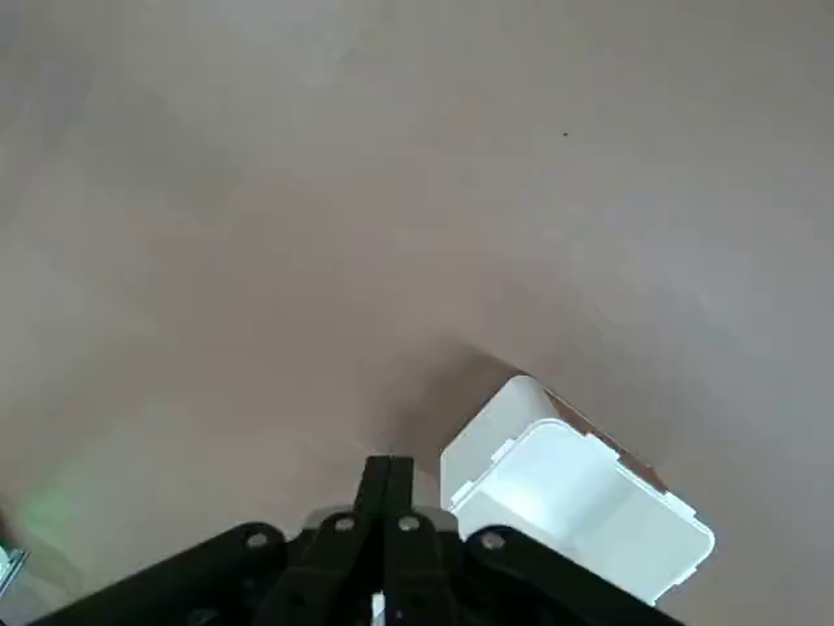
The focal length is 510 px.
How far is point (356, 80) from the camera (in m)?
0.41
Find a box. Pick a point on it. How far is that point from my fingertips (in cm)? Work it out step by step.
Where the fingertips would meet: at (392, 484), depth: about 15.6 cm
Box: at (574, 493), depth: about 54.1 cm
Ahead = object depth - fingertip depth = 54.1 - 15.6 = 38.5 cm
Right of the fingertips: about 17.5 cm
Down from the fingertips: about 13.6 cm
Distance = sqrt(ahead^2 + right^2 + down^2) = sqrt(38.5^2 + 17.5^2 + 13.6^2) = 44.4 cm
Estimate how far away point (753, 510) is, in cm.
56.5
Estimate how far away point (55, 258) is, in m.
0.45
